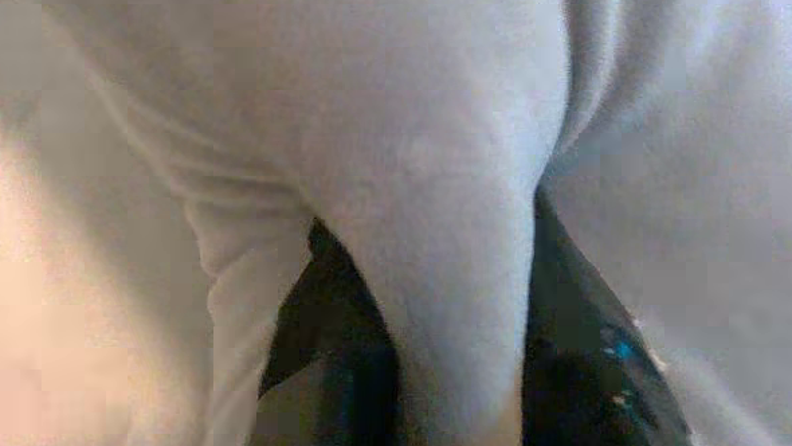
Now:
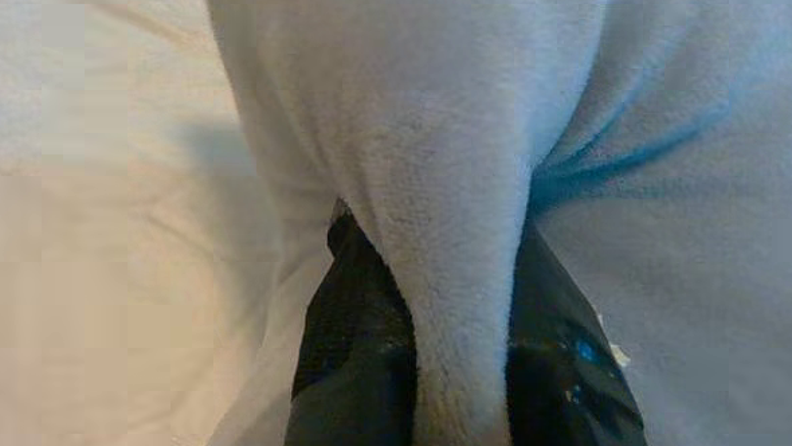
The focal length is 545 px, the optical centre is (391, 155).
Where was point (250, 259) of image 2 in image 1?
[4, 69]
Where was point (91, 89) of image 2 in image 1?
out of view
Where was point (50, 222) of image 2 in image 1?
out of view
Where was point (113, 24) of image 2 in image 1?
out of view
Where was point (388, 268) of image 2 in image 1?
moved
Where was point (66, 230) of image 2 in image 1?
out of view
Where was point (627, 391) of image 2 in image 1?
on the gripper
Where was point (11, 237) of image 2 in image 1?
out of view
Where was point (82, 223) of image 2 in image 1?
out of view
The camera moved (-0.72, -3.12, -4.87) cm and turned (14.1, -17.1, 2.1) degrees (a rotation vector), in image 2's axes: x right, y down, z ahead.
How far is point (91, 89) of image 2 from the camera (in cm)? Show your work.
Match in image 1: out of view, so can't triangulate
Depth ≈ 40.0 cm
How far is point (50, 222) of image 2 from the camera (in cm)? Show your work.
Match in image 1: out of view, so can't triangulate
Depth ≈ 30.9 cm
